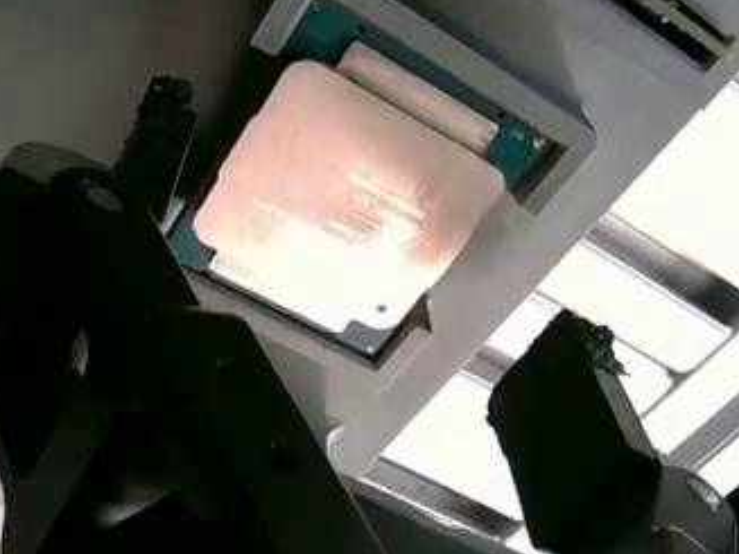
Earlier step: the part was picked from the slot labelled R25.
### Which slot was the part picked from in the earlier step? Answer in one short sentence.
The part was picked from slot R25.

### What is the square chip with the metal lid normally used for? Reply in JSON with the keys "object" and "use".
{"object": "computer processor", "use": "running programs and doing calculations in a computer"}

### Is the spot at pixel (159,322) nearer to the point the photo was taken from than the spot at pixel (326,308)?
yes

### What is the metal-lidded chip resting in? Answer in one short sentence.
It is resting in a recess of a pale grey holder.

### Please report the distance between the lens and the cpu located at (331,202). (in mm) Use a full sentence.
The camera depth at the cpu located at (331,202) is 152 mm.

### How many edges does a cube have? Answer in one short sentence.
A cube has 12 edges.

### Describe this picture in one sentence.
A computer processor with a shiny metal lid sits in a pale grey holder, with the dark fingers of a gripper in the foreground and bright white panels on the right.

